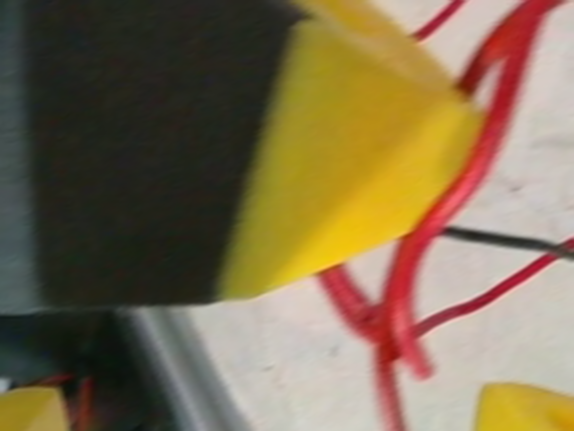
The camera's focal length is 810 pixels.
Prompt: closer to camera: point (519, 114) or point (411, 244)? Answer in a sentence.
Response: When point (519, 114) and point (411, 244) are compared by distance to the camera, the closer is point (411, 244).

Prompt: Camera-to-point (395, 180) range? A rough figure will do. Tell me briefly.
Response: The depth of point (395, 180) is 10cm.

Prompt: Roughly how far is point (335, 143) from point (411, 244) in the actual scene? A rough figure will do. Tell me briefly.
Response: Measured in 3D, the distance from point (335, 143) to point (411, 244) is 2cm.

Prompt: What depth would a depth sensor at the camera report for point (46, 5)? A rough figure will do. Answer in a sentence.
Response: Relative to the camera, point (46, 5) sits at a depth of 8cm.

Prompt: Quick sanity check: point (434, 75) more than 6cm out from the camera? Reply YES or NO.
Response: YES

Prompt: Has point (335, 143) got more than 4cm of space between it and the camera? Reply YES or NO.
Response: YES

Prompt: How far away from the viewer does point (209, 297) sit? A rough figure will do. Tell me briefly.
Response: The distance between the lens and point (209, 297) is 10cm.

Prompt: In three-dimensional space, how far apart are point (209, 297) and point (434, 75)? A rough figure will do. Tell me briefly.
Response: The distance separating point (209, 297) and point (434, 75) is roughly 4cm.

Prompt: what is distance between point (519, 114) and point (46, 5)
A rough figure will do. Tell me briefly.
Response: Point (46, 5) lies at a distance from point (519, 114) of about 25cm.

